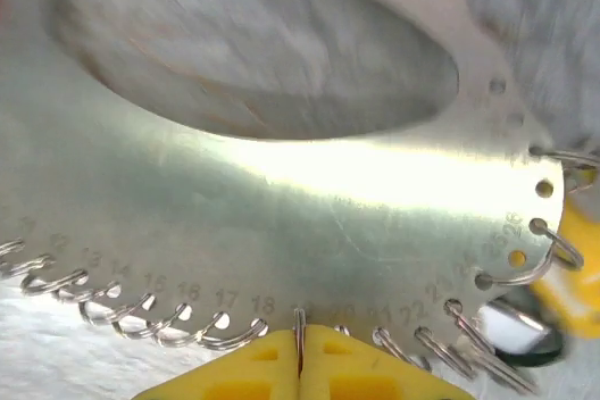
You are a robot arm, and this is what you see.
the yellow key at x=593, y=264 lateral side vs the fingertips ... Right.
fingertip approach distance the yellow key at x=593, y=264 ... 48 millimetres.
